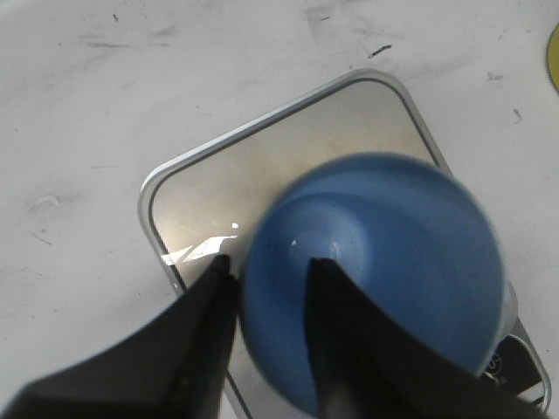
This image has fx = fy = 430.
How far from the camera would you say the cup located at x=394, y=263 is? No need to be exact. ~174mm
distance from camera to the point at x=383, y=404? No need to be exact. ~69mm
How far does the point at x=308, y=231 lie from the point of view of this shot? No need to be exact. ~185mm
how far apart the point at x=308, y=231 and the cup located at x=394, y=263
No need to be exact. ~37mm
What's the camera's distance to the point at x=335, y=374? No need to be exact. ~96mm
